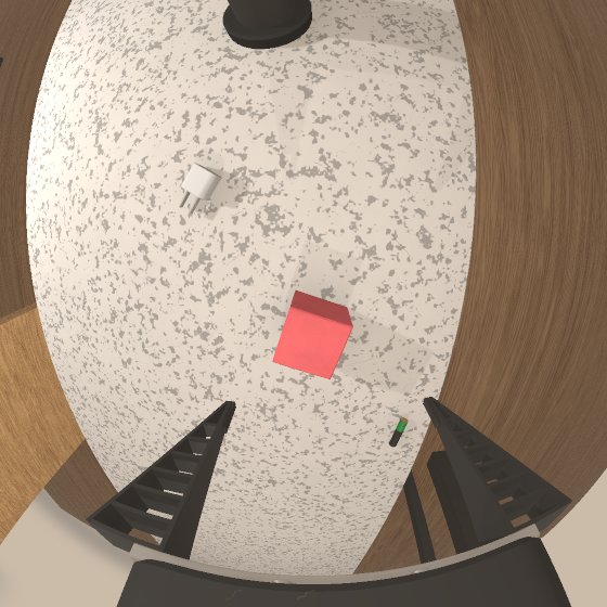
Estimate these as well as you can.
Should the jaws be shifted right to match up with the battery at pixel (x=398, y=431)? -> yep
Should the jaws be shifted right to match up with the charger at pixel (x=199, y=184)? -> nope
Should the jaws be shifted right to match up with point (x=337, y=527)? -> yep
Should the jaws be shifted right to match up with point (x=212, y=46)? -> nope
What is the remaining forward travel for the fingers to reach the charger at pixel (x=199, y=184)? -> Close to 11.5 cm.
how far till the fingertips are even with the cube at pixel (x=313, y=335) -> Still 8.0 cm.
